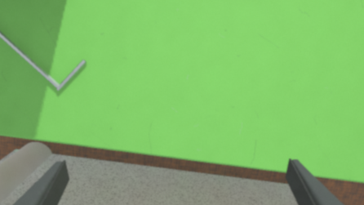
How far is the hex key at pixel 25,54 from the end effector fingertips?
About 16.2 cm from the hex key at pixel 25,54.
